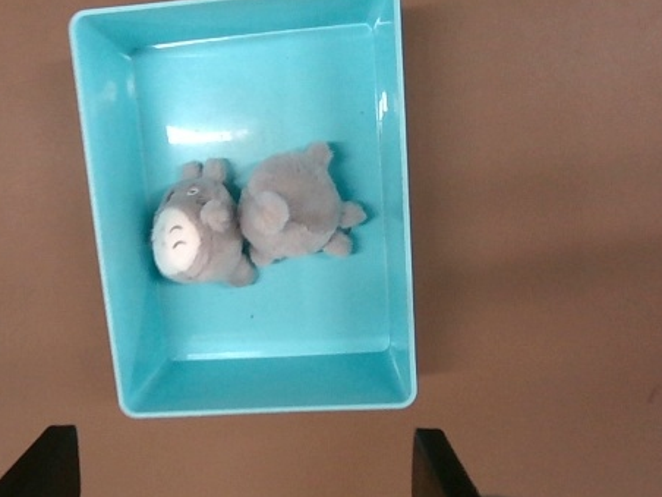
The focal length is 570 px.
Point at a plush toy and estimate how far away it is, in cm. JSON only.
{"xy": [295, 214], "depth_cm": 44.5}
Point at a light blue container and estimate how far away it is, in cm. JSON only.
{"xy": [242, 78], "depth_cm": 51.1}
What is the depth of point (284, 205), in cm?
43.3
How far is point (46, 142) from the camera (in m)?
0.535
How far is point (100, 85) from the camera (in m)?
0.457
